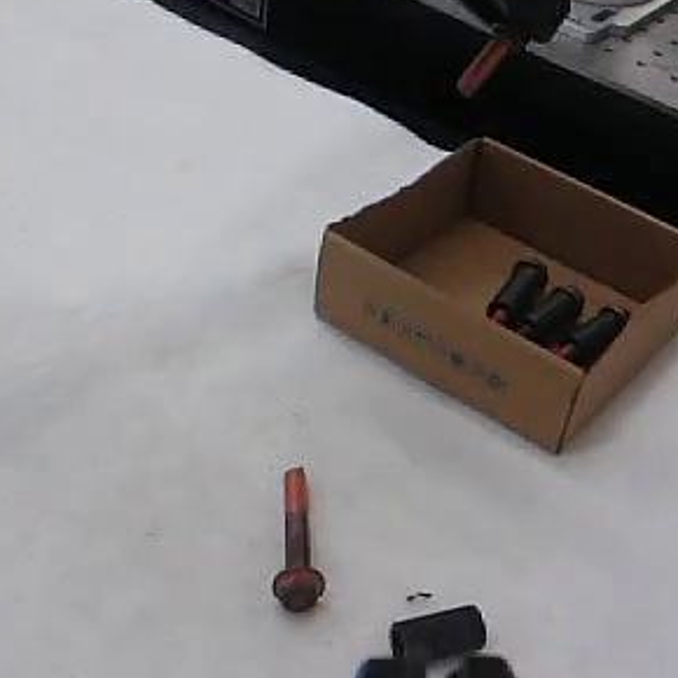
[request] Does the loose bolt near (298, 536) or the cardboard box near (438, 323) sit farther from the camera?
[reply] the cardboard box
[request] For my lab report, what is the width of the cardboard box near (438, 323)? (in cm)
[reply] 16.9 cm
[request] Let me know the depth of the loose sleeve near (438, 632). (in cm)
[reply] 44.6 cm
